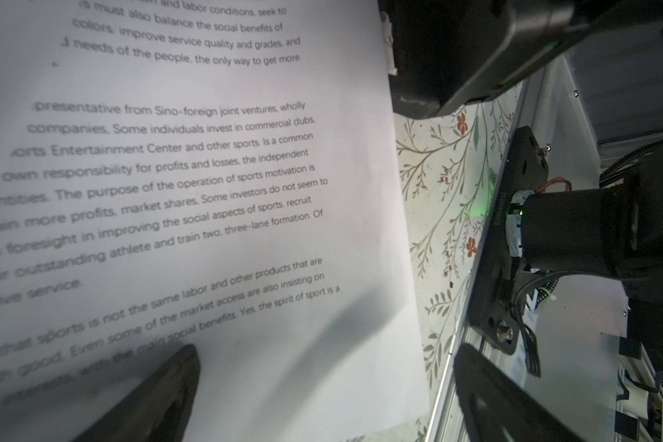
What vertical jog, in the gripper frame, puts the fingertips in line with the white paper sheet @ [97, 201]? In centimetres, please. up: 5.1
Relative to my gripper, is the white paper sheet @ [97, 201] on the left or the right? left
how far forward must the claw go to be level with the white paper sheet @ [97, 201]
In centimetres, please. 1.8
